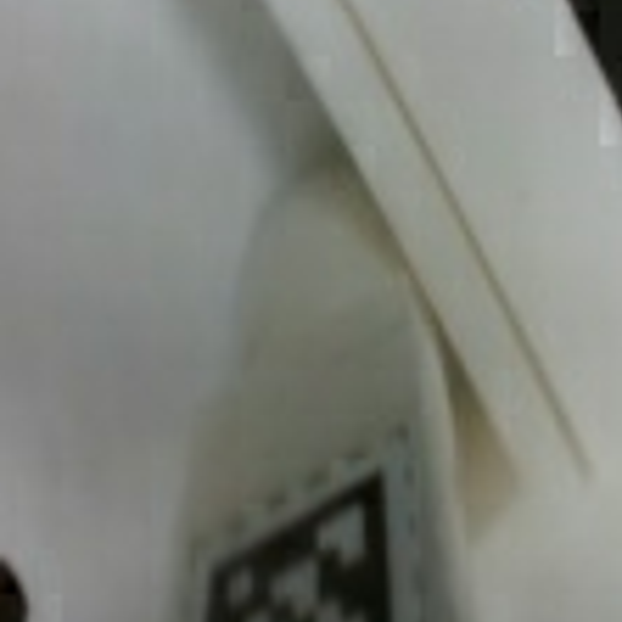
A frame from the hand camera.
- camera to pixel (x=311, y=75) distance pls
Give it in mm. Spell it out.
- one hundred thirteen millimetres
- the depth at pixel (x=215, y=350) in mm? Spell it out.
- one hundred fifty-two millimetres
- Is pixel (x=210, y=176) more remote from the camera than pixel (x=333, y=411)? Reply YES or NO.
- YES
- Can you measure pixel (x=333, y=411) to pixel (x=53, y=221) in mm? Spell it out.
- sixty-five millimetres
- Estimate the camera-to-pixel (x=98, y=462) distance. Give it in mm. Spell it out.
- one hundred fifty-seven millimetres
